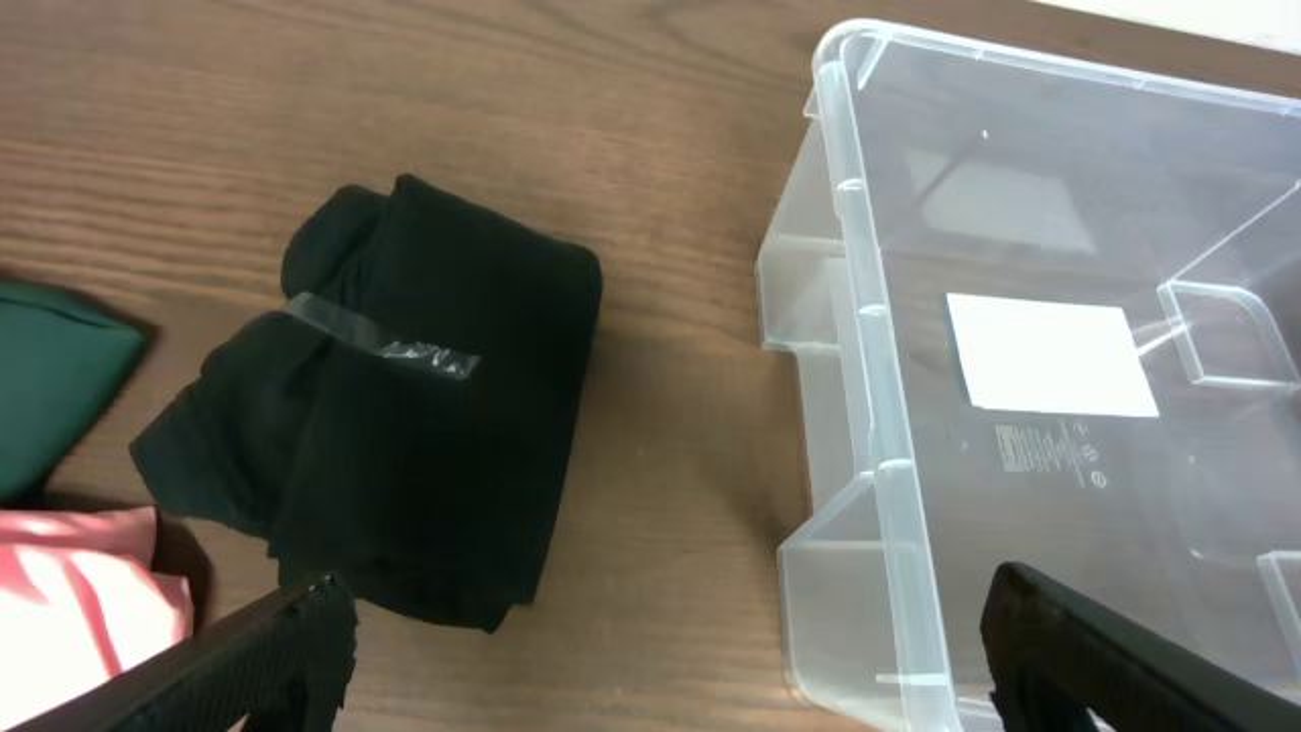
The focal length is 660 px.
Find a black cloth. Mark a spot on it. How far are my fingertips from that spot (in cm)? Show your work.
Where the fingertips would meet: pixel (649, 600), depth ~ 9.5 cm
Black cloth: pixel (381, 464), depth ~ 24.2 cm
Ahead = object depth - fingertip depth = 24.2 - 9.5 = 14.7 cm
Right of the fingertips ~ -10.0 cm
Down from the fingertips ~ 0.2 cm
Straight-line distance = sqrt(ahead**2 + right**2 + down**2) = sqrt(14.7**2 + (-10.0)**2 + 0.2**2) = 17.8 cm
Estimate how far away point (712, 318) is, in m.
0.356
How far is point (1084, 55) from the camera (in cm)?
52.8
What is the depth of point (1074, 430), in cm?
35.8
